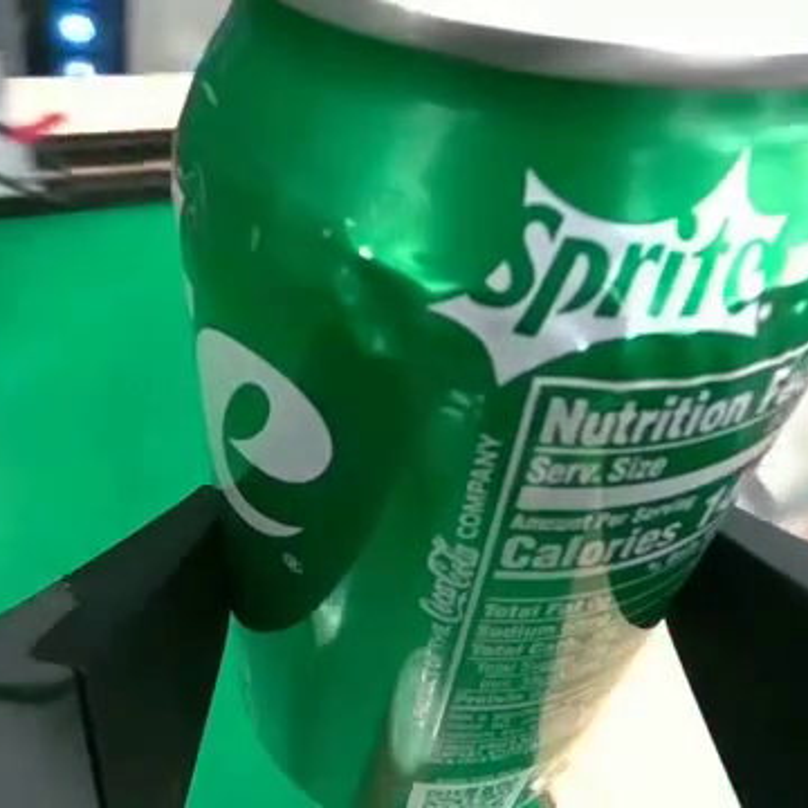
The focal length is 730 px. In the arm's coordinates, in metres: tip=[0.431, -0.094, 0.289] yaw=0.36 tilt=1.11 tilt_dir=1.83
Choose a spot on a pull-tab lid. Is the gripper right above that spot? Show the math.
Pull-tab lid: at (705, 43)
Spot straight below the gripper: below the picture
Error right in the picture ≈ -0.003 m
Error up in the picture ≈ -0.010 m (measured in the arm's xy plane; from this camera angle, the point appears above the landing spot)
Picture right, in the arm's axes = (cos(yaw), sin(yaw)) = (cos(0.36), sin(0.36)) = (0.936, 0.352)
Picture up, in the arm's axes = (-sin(yaw), cos(yaw)) = (-0.352, 0.936)
Move = error right × picture right + error up × picture up = -0.003 × (0.936, 0.352) + (-0.010) × (-0.352, 0.936) = (0.001, -0.010) m
New position = tip + move = (0.431, -0.094) + (0.001, -0.010) = (0.432, -0.104) m
Distance to move = √(0.001² + (-0.010)²) = 0.010 m
Lined up (within 0.02 m)? 0.010 < 0.02, so yes
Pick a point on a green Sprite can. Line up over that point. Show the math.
Green Sprite can: at (526, 223)
Spot straight below the gripper: below the picture
Error right in the picture ≈ -0.012 m
Error up in the picture ≈ -0.014 m (measured in the arm's xy plane; from this camera angle, the point appears above the landing spot)
Picture right, in the arm's axes = (cos(yaw), sin(yaw)) = (cos(0.36), sin(0.36)) = (0.936, 0.352)
Picture up, in the arm's axes = (-sin(yaw), cos(yaw)) = (-0.352, 0.936)
Move = error right × picture right + error up × picture up = -0.012 × (0.936, 0.352) + (-0.014) × (-0.352, 0.936) = (-0.006, -0.017) m
New position = tip + move = (0.431, -0.094) + (-0.006, -0.017) = (0.425, -0.111) m
Distance to move = √((-0.006)² + (-0.017)²) = 0.018 m
Lined up before moving (within 0.02 m)? 0.018 < 0.02, so yes
